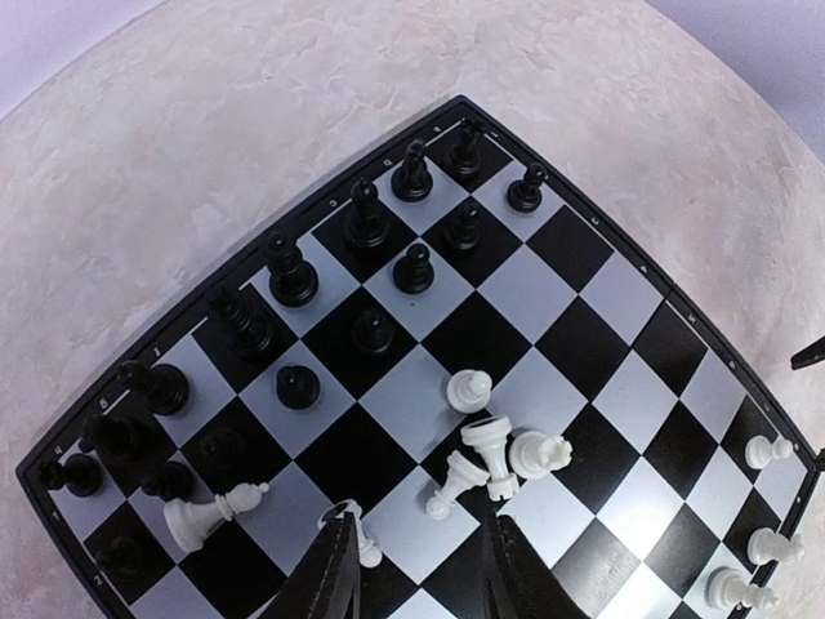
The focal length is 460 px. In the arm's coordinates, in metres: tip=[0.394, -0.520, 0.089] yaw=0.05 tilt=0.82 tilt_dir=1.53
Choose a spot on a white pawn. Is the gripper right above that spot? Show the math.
White pawn: pixel (465, 476)
Going straight down, the gripper lands at: (403, 514)
Gap right in the image ≈ 0.020 m
Gap up in the image ≈ 0.013 m
Image right, in the arm's axes = (cos(yaw), sin(yaw)) = (cos(0.05), sin(0.05)) = (0.999, 0.050)
Image up, in the arm's axes = (-sin(yaw), cos(yaw)) = (-0.050, 0.999)
Move = gap right × image right + gap up × image up = 0.020 × (0.999, 0.050) + 0.013 × (-0.050, 0.999) = (0.019, 0.014) m
Target = tip + move = (0.394, -0.520) + (0.019, 0.014) = (0.413, -0.506) m
Distance to move = √(0.019² + 0.014²) = 0.024 m
Lined up (within 0.02 m)? 0.024 ≥ 0.02, so no
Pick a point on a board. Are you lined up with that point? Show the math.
Board: pixel (600, 355)
Going straight down, the gripper lands at: (403, 514)
Gap right in the image ≈ 0.081 m
Gap up in the image ≈ 0.057 m
Image right, in the arm's axes = (cos(yaw), sin(yaw)) = (cos(0.05), sin(0.05)) = (0.999, 0.050)
Image up, in the arm's axes = (-sin(yaw), cos(yaw)) = (-0.050, 0.999)
Move = gap right × image right + gap up × image up = 0.081 × (0.999, 0.050) + 0.057 × (-0.050, 0.999) = (0.078, 0.061) m
Target = tip + move = (0.394, -0.520) + (0.078, 0.061) = (0.472, -0.459) m
Distance to move = √(0.078² + 0.061²) = 0.099 m
Lined up (within 0.02 m)? 0.099 ≥ 0.02, so no
